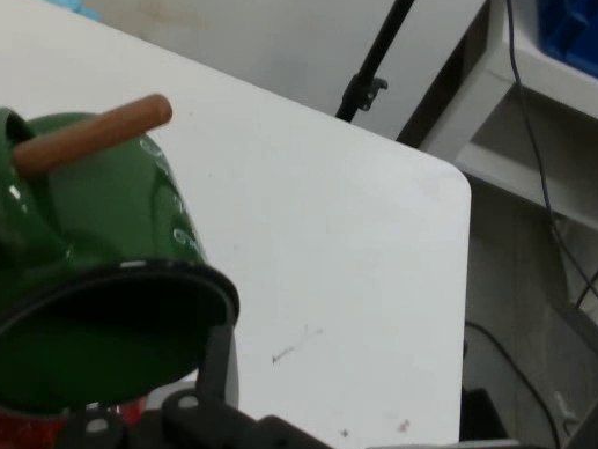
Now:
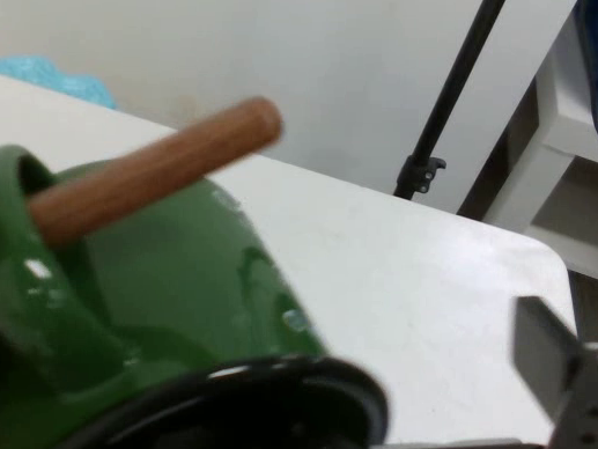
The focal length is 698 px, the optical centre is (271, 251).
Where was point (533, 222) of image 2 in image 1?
[472, 141]
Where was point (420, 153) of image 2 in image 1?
[364, 73]
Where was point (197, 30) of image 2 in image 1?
out of view
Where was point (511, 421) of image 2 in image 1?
[400, 315]
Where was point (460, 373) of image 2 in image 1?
[365, 274]
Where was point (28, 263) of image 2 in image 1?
[10, 189]
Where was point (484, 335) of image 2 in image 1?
[389, 243]
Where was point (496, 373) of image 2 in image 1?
[395, 275]
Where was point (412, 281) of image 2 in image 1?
[335, 194]
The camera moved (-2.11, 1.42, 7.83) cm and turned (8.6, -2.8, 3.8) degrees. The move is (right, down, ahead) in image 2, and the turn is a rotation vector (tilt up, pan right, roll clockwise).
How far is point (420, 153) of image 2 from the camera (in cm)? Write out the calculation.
Same point in image 1: (364, 73)
Lens distortion: small
Corrected for the turn = (364, 73) rotated by (-8.6, 2.8, -3.8) degrees = (388, 174)
Parallax in x = 388 − 420 = -32 px
Pixels from centre = 388 − 271 = 117 px
Depth = (focal length × move right − pixels from centre × move ahead) ÷ parallax = (698 × (-2.11) − 117 × 7.83) ÷ (-32) = (-1472.78 − 916.11) ÷ (-32) = -2388.89 ÷ (-32) = 74.7 cm
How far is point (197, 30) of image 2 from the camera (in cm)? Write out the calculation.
Same point in image 1: out of view, so can't triangulate
Depth by eye ≈ 94.4 cm
